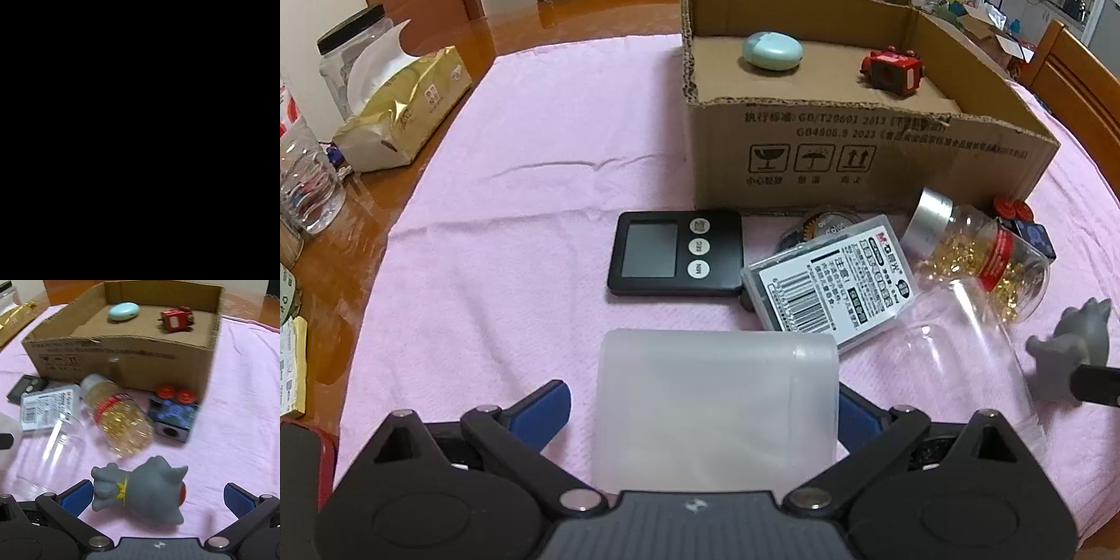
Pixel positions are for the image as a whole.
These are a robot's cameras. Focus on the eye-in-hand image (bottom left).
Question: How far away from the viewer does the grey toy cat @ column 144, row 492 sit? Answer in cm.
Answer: 12.1

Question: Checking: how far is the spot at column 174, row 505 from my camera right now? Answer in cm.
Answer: 12.0

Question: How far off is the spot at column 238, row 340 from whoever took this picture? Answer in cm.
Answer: 29.8

